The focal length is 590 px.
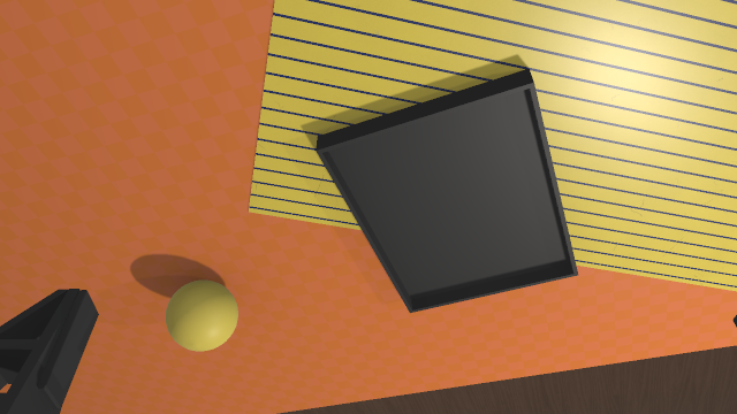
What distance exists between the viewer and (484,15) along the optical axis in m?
0.23

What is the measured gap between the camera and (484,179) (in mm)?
285

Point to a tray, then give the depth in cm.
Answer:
[456, 193], 29.1 cm

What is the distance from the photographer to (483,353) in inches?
15.67

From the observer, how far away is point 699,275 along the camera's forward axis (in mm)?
339

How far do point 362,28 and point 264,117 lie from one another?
0.203 feet

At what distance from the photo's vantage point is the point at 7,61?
24.6 centimetres

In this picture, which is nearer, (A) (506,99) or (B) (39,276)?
(A) (506,99)

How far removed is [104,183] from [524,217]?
0.696 feet

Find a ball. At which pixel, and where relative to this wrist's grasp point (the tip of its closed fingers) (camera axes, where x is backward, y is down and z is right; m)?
(202,315), offset (-0.218, 0.042, -0.098)

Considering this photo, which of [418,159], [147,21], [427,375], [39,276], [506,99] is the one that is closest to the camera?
[147,21]

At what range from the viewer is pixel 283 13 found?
0.754 feet

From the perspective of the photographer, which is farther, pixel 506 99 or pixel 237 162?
pixel 237 162

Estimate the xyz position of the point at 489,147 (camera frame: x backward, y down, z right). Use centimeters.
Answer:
(-27.1, -2.7, 5.6)

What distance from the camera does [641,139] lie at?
271mm

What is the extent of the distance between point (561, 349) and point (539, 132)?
189 mm

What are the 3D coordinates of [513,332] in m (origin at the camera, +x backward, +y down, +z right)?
(-0.381, 0.081, 0.093)

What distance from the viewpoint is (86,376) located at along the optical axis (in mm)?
422

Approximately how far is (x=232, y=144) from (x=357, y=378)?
219 mm
